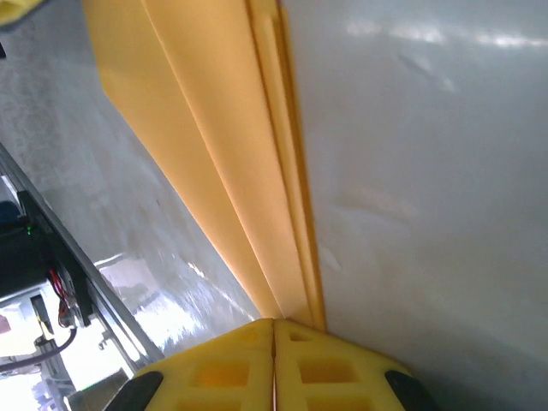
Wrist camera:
[request] What is the distance between the camera and pixel (49, 136) (centimetres)? Return JSON.
[reply] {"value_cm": 23.1}
[request] Estimate depth: pixel (95, 210). In centimetres, please. Return JSON.
[reply] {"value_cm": 19.9}
[request] Tell me the distance from the viewpoint to pixel (530, 199). In centimetres, please. Return JSON.
[reply] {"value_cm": 4.3}
[request] Does the camera see pixel (133, 366) from a shorter distance than pixel (366, 123)? Return JSON.
[reply] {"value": false}
[request] Of pixel (317, 57) and pixel (104, 342), which sits deeper in the scene? Return JSON.
[reply] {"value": "pixel (104, 342)"}
[request] So how far is pixel (366, 123) from pixel (95, 210) (centimetres)? Return JSON.
[reply] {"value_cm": 18.8}
